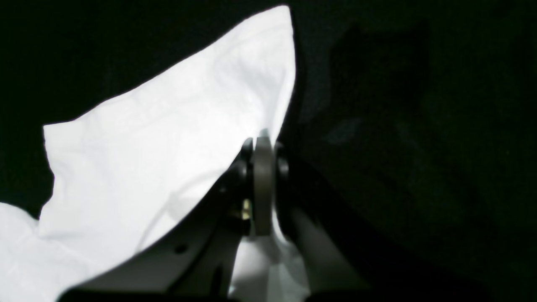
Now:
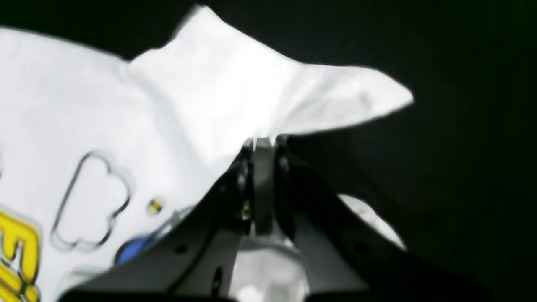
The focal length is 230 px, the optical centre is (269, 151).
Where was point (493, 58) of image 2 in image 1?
out of view
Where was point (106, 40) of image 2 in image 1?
[11, 180]
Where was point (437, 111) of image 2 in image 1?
[463, 145]
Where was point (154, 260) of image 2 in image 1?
on the gripper
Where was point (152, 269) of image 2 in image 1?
on the gripper
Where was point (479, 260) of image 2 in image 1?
out of view
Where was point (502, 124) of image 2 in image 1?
out of view
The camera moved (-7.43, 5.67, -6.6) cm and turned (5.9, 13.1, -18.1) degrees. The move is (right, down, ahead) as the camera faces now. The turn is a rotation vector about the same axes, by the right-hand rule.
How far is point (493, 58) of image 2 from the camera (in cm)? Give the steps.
Same point in image 1: out of view, so can't triangulate
Depth by eye ≈ 17.4 cm
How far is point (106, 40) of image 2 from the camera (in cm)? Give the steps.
Same point in image 1: (11, 180)
Lens distortion: too large to triangulate
Depth by eye ≈ 17.1 cm
